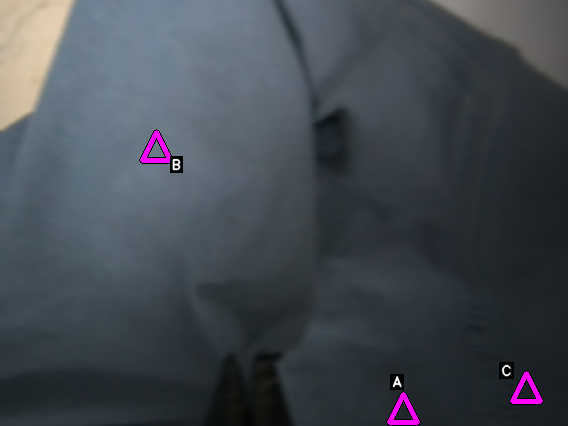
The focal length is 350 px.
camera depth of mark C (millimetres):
144
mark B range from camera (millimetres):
142
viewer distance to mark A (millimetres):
147
